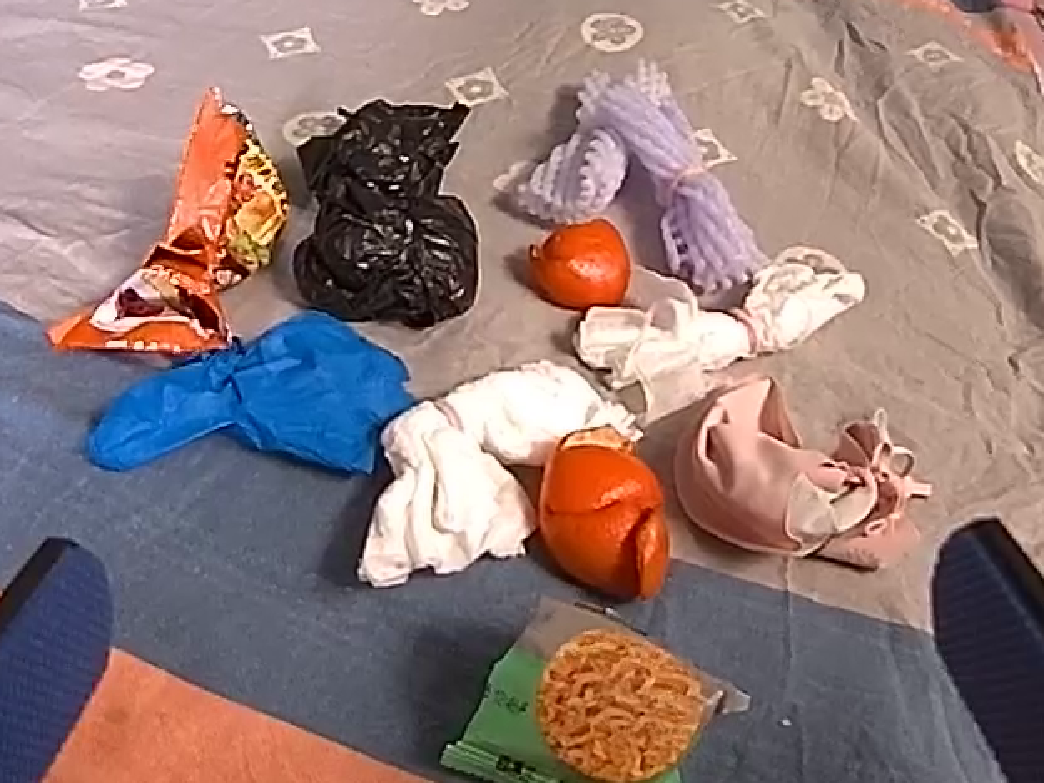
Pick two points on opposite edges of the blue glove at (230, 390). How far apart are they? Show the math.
Actual size ≈ 11.1 cm
Opposite edges: (126, 389), (410, 393)
Size in the image = √((410 − 126)² + (393 − 389)²) = 284 px
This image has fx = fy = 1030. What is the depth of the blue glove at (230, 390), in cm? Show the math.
Depth = focal length × actual size / size in the image = 1030 × 11.1 / 284 = 40.3 cm
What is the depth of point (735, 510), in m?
0.363
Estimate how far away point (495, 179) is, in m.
0.578
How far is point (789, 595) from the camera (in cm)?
36.1
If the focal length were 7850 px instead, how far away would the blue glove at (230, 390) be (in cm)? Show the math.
Depth = focal length × actual size / size in the image = 7850 × 11.1 / 284 = 306.8 cm
